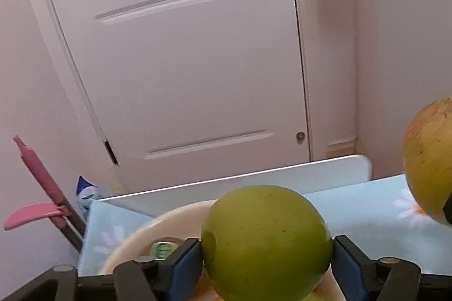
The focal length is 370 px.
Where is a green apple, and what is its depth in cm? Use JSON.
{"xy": [265, 241], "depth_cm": 12.7}
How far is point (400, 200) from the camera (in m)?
0.34
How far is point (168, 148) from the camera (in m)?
1.38
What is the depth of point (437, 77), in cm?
70.5
